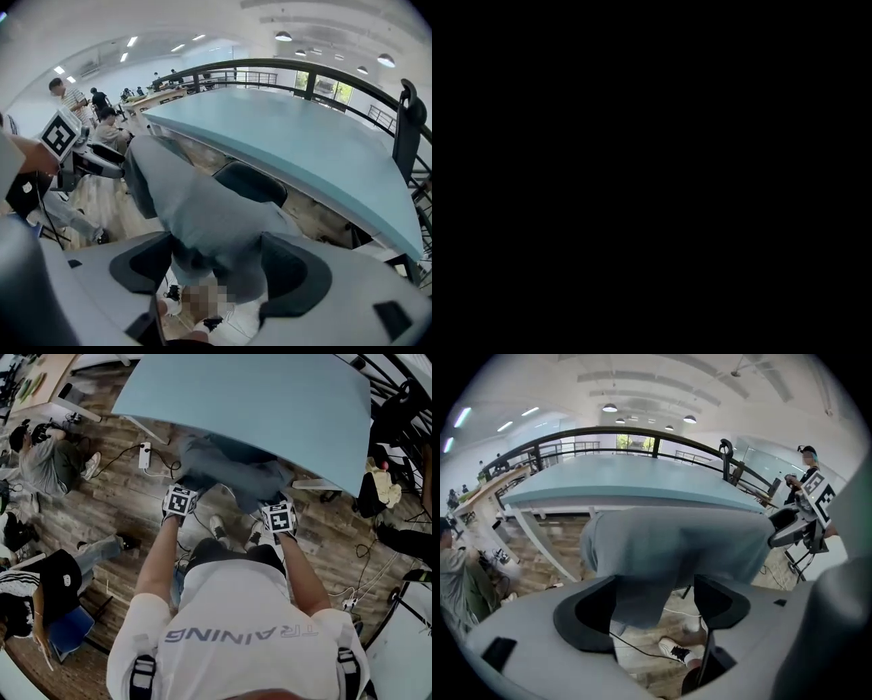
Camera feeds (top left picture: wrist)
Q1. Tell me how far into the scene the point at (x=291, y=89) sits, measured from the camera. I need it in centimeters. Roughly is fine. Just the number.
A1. 75

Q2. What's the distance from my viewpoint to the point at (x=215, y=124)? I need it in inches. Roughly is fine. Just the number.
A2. 13

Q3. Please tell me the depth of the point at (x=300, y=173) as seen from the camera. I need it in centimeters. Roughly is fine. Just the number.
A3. 19

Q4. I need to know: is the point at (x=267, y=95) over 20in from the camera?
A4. yes

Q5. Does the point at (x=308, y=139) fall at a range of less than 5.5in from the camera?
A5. no

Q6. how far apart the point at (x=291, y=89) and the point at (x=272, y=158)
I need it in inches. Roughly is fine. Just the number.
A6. 40

